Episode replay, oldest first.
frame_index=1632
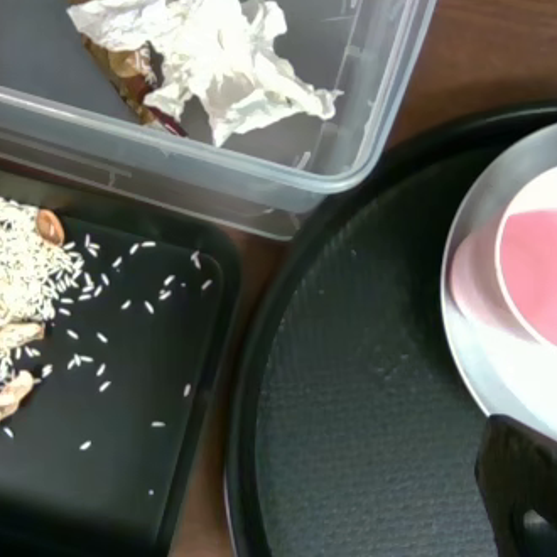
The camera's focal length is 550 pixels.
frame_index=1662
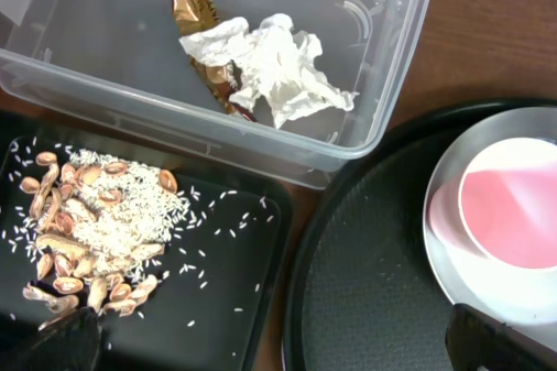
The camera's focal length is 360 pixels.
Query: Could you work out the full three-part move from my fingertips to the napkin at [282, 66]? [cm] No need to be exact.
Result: 0 centimeters to the right, then 4 centimeters up, then 22 centimeters forward
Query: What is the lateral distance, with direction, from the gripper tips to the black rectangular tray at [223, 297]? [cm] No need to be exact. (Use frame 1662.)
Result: 4 centimeters to the left
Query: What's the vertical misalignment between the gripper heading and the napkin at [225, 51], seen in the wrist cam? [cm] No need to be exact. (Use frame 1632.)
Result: 4 centimeters up
